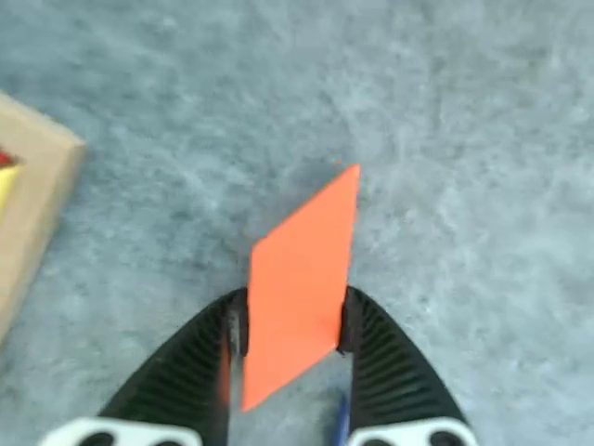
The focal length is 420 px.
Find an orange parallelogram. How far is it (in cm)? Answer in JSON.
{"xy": [300, 262], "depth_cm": 10.5}
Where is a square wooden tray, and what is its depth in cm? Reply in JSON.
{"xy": [48, 150], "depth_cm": 10.0}
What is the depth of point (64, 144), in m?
0.100
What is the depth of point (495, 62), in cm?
10.4
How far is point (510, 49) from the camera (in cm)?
10.3
